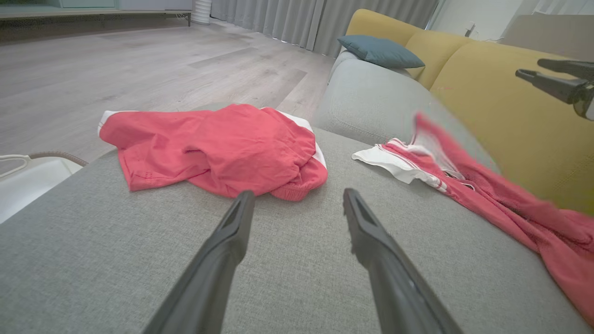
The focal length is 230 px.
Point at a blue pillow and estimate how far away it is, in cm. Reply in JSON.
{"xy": [378, 51], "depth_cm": 145.8}
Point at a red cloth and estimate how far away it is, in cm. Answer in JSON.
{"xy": [235, 149], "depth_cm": 22.2}
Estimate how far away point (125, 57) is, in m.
1.388
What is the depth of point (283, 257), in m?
0.203
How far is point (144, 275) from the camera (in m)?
0.169
